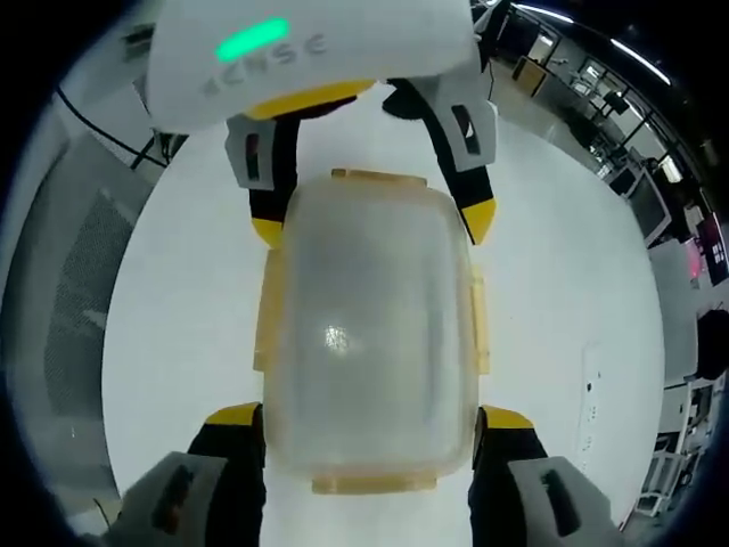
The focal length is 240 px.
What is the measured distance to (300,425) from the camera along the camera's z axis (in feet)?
0.369

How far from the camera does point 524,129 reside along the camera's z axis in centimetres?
34.0

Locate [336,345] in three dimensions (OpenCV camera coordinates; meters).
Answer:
(-0.016, 0.028, 0.125)

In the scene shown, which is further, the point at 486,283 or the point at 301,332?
the point at 486,283

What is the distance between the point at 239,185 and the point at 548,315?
301 mm

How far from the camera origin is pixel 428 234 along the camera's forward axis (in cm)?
13.7

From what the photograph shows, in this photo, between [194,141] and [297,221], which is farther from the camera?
[194,141]

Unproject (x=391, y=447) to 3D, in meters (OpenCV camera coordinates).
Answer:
(0.014, 0.085, 0.112)

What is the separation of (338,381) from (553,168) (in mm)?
506

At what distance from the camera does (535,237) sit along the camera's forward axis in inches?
9.43

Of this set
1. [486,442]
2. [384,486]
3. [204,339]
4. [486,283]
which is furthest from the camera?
[486,283]

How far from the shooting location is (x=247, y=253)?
7.67 inches

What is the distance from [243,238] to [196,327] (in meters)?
0.092

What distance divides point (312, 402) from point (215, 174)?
0.891 feet

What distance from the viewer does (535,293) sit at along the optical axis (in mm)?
215

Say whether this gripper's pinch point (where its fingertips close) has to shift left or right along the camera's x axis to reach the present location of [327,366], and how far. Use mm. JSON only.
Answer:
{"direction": "left", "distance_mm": 32}

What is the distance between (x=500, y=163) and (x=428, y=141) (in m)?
0.115

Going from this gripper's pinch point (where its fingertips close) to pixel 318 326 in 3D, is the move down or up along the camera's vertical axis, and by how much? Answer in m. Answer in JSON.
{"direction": "up", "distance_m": 0.037}

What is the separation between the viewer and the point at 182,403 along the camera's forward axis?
147 mm

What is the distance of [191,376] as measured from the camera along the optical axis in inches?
6.15

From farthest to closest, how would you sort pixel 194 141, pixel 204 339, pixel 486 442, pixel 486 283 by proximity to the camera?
1. pixel 194 141
2. pixel 486 283
3. pixel 204 339
4. pixel 486 442

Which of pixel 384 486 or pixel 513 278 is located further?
pixel 513 278

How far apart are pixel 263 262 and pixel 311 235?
0.296 feet

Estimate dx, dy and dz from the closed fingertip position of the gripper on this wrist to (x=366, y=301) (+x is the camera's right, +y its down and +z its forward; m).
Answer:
(-0.011, -0.051, 0.004)

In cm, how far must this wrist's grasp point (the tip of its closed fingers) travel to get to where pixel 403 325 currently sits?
3.9

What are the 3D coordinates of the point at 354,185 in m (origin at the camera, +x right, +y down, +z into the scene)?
(-0.007, -0.065, 0.135)

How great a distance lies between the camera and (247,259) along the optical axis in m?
0.193
